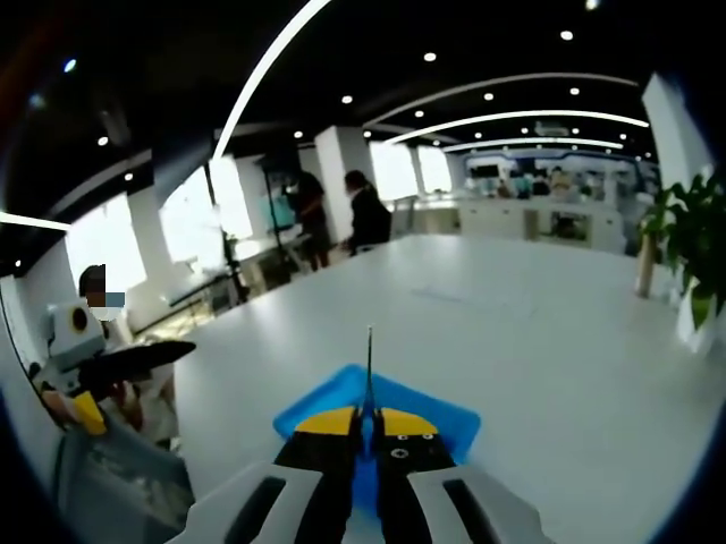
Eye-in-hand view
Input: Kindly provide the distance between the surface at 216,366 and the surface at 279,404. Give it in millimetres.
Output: 215 millimetres
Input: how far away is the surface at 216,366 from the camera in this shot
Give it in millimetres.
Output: 409 millimetres
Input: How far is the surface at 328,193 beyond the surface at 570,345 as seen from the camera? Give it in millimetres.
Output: 3628 millimetres
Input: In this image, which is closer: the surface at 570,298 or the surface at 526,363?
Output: The surface at 526,363
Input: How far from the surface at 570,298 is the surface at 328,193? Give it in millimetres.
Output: 4058 millimetres
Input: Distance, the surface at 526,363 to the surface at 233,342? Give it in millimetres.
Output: 577 millimetres
